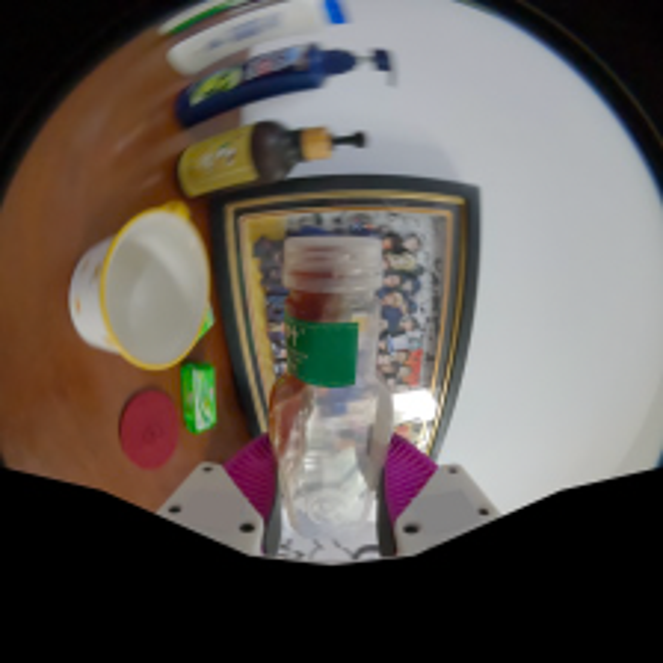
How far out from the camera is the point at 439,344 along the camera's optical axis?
354 millimetres

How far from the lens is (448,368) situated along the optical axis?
1.151ft

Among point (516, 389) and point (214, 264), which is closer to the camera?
point (214, 264)

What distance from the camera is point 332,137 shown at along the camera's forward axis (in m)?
0.19

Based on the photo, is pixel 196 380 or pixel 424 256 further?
pixel 424 256

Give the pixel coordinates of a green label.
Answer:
[330, 353]

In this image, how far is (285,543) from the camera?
0.36m

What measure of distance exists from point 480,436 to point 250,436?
482mm

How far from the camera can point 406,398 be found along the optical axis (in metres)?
0.40

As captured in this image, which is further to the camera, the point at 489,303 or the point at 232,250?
the point at 489,303

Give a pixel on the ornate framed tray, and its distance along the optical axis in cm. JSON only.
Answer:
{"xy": [445, 253], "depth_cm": 30.3}

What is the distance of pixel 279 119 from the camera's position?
28.7cm

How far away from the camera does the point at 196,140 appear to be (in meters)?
0.22

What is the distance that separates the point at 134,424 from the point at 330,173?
1.272ft

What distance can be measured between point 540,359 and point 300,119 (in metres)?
0.60

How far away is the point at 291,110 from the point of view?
27.9 centimetres

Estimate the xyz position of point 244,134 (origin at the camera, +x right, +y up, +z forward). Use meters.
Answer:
(-0.082, 0.181, 0.176)

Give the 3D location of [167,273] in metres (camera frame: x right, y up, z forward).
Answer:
(-0.130, 0.044, 0.168)

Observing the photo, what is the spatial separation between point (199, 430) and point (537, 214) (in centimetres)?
58.0
